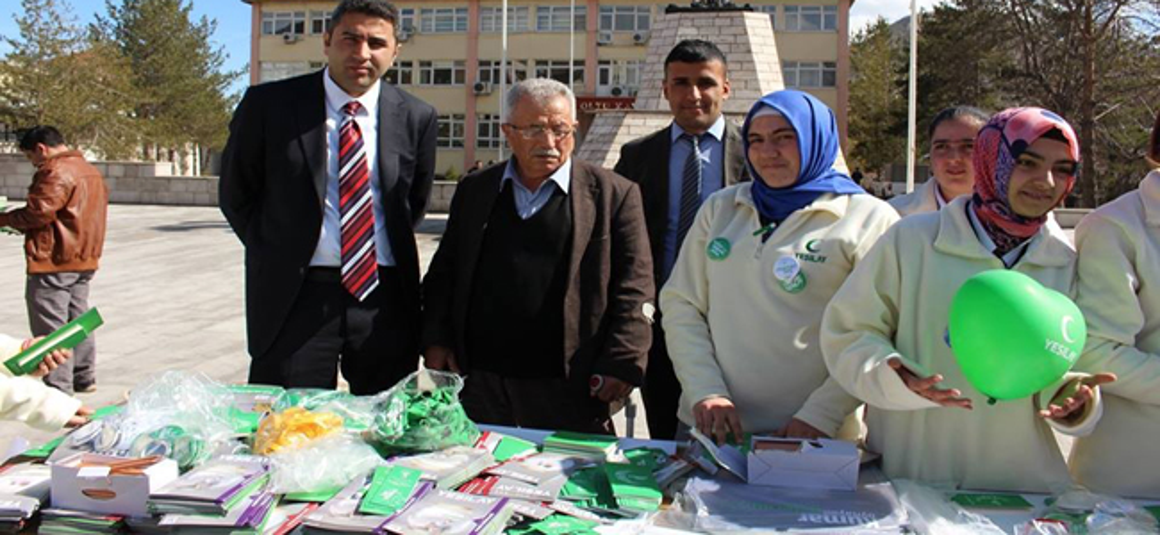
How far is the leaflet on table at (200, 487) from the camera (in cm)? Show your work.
Edges: (155, 513), (262, 457)
Actual size ≈ 25.5 cm
Size in the image = √((262 − 155)² + (513 − 457)²) = 121 px
Focal length ≈ 920 px
Depth = focal length × actual size ÷ size in the image = 920 × 25.5 ÷ 121 = 193.9 cm
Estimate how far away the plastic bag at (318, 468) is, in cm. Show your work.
Edges: (270, 484), (375, 450)
Actual size ≈ 25.8 cm
Size in the image = √((375 − 270)² + (484 − 450)²) = 110 px
Depth = focal length × actual size ÷ size in the image = 920 × 25.8 ÷ 110 = 215.8 cm
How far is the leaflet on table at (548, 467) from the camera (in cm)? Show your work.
Edges: (488, 473), (595, 463)
Actual size ≈ 26.6 cm
Size in the image = √((595 − 488)² + (473 − 463)²) = 107 px
Depth = focal length × actual size ÷ size in the image = 920 × 26.6 ÷ 107 = 228.7 cm
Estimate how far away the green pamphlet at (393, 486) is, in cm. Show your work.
Edges: (357, 511), (421, 471)
Actual size ≈ 16.5 cm
Size in the image = √((421 − 357)² + (511 − 471)²) = 75 px
Depth = focal length × actual size ÷ size in the image = 920 × 16.5 ÷ 75 = 202.4 cm
